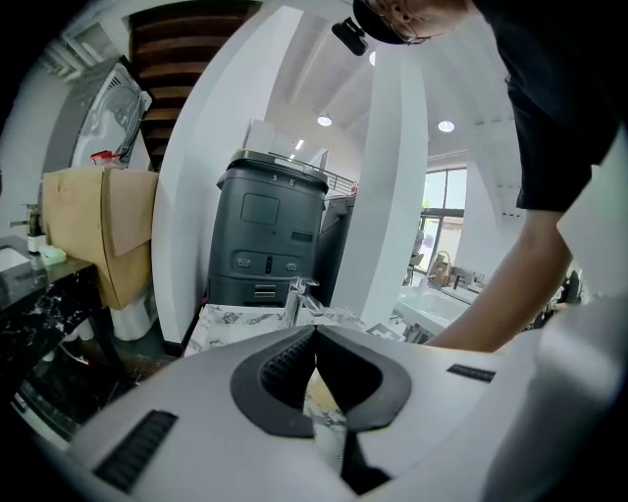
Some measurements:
For this image, determine the depth of the dark grey appliance @ (267, 230).
A: 30cm
B: 139cm
C: 65cm
C

the surface at (351, 154) further than 290cm from cam
A: No
B: Yes
B

Measure how much further back the surface at (289, 130) is relative to the surface at (245, 331).
A: 175cm
B: 828cm
C: 380cm
D: 80cm
C

